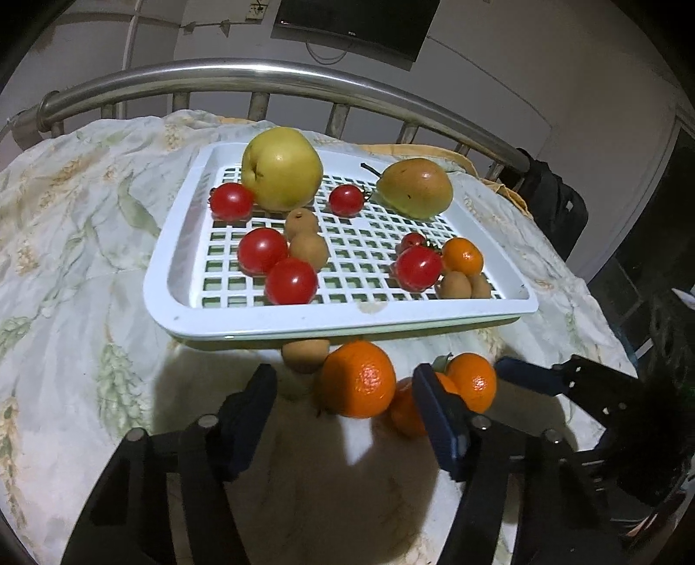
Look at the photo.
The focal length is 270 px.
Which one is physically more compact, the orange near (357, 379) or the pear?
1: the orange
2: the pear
1
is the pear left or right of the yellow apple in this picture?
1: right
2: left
1
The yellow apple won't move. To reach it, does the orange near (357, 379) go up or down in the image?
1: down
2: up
2
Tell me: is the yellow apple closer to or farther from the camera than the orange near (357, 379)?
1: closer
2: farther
2
